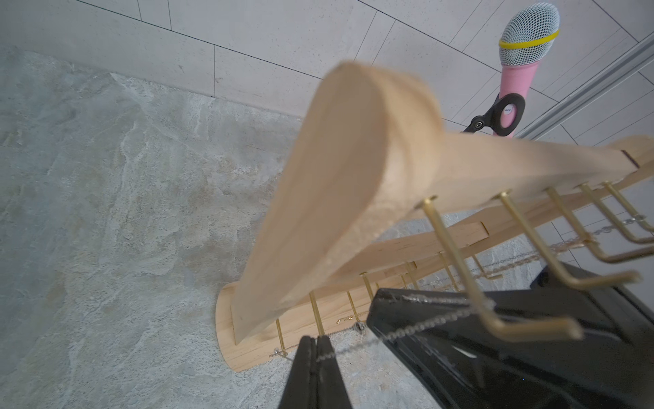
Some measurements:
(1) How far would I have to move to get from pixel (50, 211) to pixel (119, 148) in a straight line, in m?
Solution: approximately 0.098 meters
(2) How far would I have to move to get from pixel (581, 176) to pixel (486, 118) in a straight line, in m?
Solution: approximately 0.290 meters
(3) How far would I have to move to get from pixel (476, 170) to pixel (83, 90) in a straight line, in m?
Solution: approximately 0.469 meters
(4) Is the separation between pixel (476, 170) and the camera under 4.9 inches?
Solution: yes
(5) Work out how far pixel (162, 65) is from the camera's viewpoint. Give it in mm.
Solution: approximately 368 millimeters
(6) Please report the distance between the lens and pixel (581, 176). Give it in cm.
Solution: approximately 9.2 centimeters
